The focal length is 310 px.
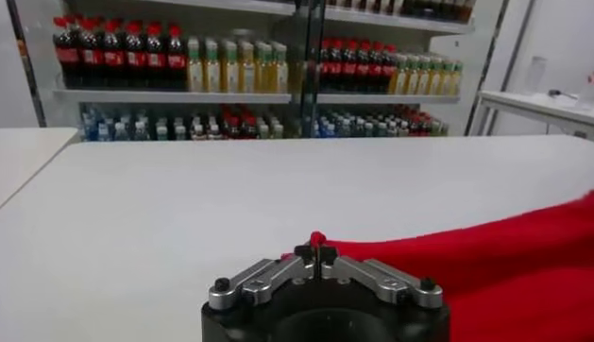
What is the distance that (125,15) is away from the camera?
1353mm

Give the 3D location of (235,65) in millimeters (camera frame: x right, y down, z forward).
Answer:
(-254, -435, 1293)

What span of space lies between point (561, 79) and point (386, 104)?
2.00 m

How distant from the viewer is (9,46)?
148.7cm

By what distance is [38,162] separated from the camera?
0.43m

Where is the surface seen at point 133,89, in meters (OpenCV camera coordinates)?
(-0.624, -0.311, 1.183)

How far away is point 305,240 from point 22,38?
1176mm

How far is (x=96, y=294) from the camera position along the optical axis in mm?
239

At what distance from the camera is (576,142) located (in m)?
0.78

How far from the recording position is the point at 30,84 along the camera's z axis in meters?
1.01

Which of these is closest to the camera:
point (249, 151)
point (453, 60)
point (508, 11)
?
point (249, 151)

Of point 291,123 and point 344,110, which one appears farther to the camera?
point 344,110

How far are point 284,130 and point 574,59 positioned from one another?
109.65 inches

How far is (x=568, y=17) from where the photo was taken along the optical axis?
8.253 ft

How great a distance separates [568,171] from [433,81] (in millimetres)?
1167

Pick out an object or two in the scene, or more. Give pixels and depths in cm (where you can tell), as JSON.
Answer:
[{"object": "desk", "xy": [229, 196], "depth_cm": 39.2}, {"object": "T-shirt", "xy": [503, 265]}]

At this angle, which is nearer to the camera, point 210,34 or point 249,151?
point 249,151

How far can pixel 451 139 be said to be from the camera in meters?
0.70
